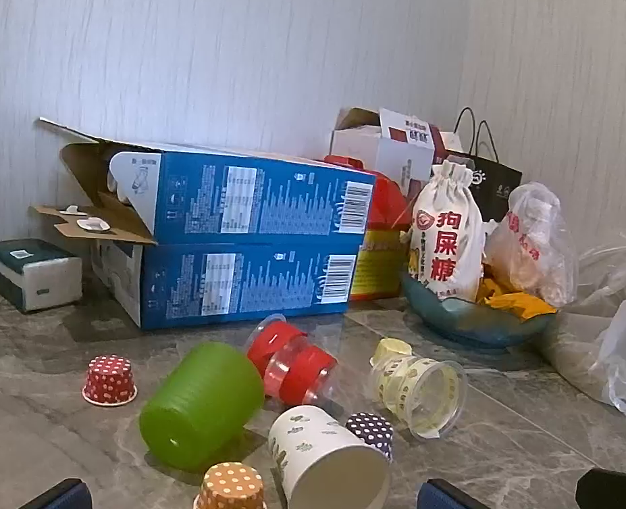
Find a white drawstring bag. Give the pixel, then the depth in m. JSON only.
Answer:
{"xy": [445, 243], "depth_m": 0.665}

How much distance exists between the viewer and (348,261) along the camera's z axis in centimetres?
71.5

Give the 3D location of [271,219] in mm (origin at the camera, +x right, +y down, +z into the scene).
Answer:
(-49, -43, 615)

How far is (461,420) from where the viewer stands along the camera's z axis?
0.482 meters

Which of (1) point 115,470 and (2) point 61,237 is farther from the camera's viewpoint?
(2) point 61,237

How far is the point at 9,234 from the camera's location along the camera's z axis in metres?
0.648

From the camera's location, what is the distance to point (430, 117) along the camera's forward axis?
3.795ft

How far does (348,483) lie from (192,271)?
349 millimetres

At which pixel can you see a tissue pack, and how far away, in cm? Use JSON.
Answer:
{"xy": [34, 274], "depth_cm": 55.0}

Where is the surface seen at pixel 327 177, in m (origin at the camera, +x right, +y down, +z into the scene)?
(0.019, -0.100, 0.652)

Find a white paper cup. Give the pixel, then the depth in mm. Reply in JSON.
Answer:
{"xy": [323, 472], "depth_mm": 277}

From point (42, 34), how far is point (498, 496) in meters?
0.788

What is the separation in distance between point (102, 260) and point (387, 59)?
0.728 m

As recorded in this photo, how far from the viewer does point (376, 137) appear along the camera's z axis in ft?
2.979

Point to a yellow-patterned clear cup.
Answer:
(425, 391)

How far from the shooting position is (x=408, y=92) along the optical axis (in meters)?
1.091

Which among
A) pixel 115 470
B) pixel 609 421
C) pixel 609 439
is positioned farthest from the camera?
pixel 609 421

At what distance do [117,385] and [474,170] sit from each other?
882 millimetres

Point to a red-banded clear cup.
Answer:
(290, 358)

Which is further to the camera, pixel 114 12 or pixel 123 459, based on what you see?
pixel 114 12

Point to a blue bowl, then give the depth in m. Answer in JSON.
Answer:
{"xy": [475, 321], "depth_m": 0.643}

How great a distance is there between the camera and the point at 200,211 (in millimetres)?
551

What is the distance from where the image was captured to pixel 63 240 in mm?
682
